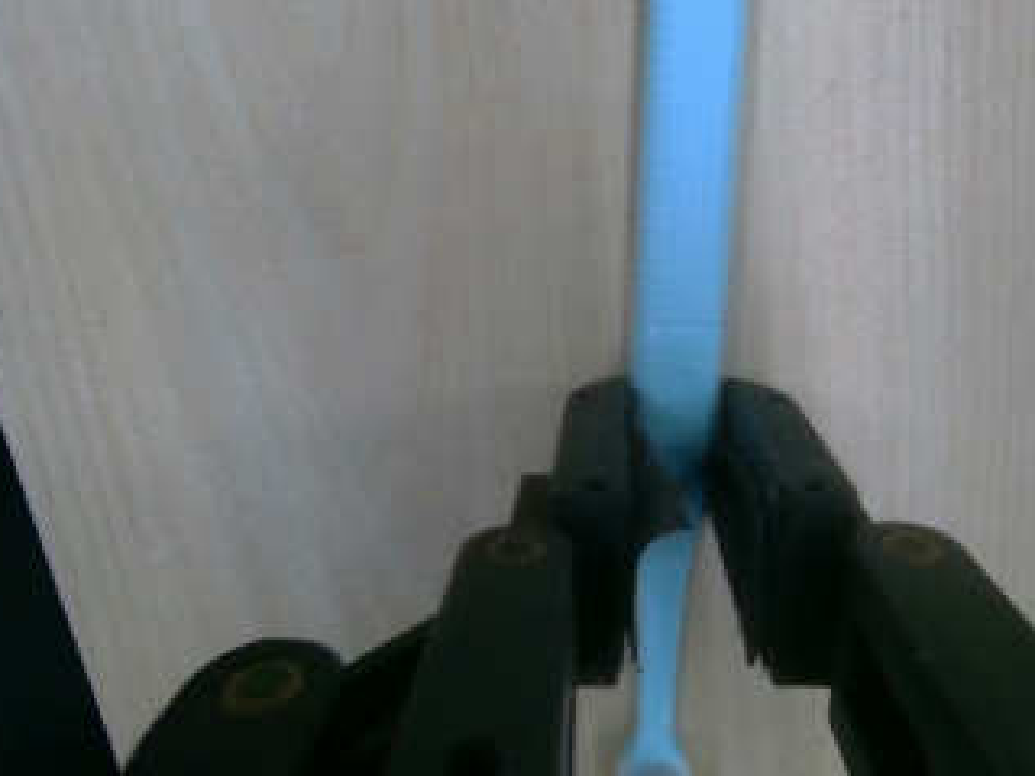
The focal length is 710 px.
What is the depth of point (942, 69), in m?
0.097
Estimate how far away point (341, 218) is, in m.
0.104
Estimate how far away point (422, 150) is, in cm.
10.1
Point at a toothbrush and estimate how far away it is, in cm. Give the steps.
Position in the image: (693, 46)
Edges: (631, 384), (714, 390)
Size in pixels = √((714 - 631)² + (390 - 384)²) = 83 px
True size ≈ 1.1 cm
Distance from the camera = focal length × true size / size in pixels = 710 × 1.1 / 83 = 9.4 cm
